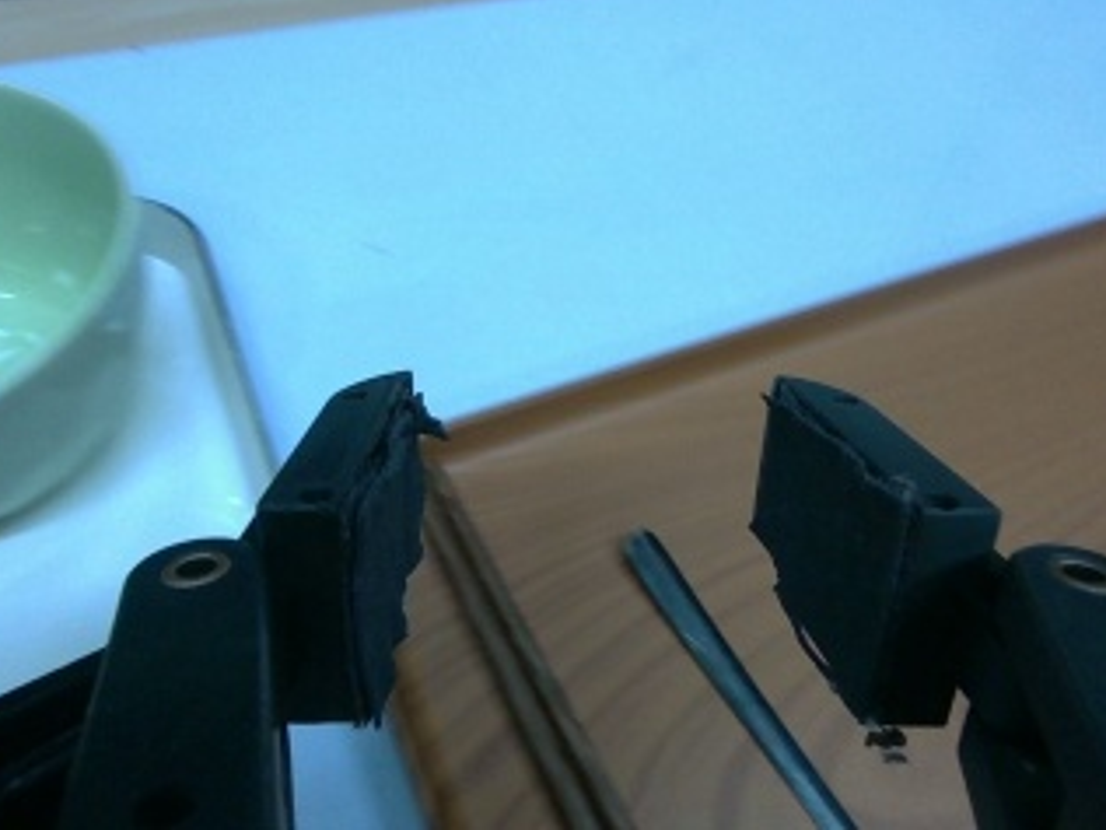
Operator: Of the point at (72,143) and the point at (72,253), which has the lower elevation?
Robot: The point at (72,253).
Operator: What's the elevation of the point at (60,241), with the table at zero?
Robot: About 3.0 centimeters.
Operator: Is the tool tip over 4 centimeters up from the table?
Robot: Yes.
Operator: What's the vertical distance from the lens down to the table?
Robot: About 18.5 centimeters.
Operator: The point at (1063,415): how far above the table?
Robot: About 0.0 centimeters.
